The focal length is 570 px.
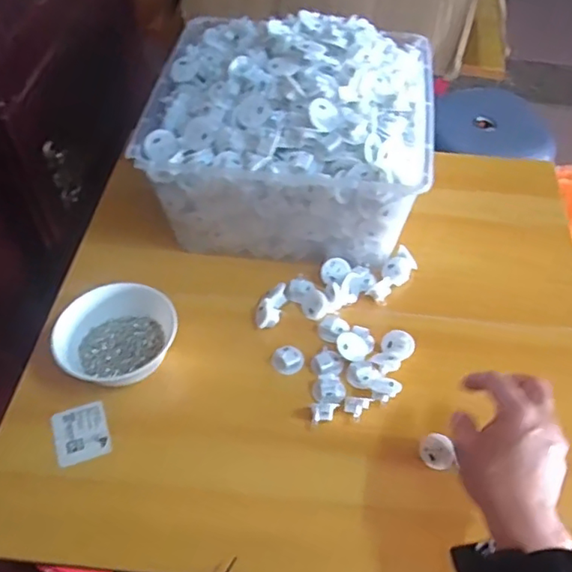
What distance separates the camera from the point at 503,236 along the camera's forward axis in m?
0.72

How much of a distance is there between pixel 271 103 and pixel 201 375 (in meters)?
0.28

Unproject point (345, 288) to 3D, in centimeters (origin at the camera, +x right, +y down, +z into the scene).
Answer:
(6.5, 0.4, 62.5)

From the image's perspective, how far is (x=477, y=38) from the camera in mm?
900

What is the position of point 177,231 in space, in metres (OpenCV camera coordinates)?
(-0.122, -0.060, 0.661)

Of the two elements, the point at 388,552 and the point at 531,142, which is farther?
the point at 531,142

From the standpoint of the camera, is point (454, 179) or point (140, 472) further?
point (454, 179)

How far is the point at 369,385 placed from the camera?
22.06 inches

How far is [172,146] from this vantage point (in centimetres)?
60.3

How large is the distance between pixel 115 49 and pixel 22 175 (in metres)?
0.28

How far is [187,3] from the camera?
85.6 centimetres

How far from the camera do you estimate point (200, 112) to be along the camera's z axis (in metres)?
0.62

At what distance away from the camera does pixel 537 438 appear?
413 millimetres

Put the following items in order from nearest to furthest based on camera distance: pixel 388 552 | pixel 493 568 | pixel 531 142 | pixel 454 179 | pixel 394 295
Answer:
1. pixel 493 568
2. pixel 388 552
3. pixel 394 295
4. pixel 454 179
5. pixel 531 142

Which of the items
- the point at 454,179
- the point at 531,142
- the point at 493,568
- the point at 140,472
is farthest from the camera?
the point at 531,142

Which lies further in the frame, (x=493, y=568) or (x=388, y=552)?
(x=388, y=552)

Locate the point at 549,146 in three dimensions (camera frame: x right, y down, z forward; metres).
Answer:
(0.497, -0.260, 1.095)

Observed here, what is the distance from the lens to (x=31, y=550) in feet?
1.50

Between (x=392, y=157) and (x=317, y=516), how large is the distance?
35.0 cm

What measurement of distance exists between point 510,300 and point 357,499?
30.8 centimetres

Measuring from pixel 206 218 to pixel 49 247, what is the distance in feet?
0.69

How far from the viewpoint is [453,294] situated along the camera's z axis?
0.67 meters

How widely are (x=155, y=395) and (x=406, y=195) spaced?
0.32 meters
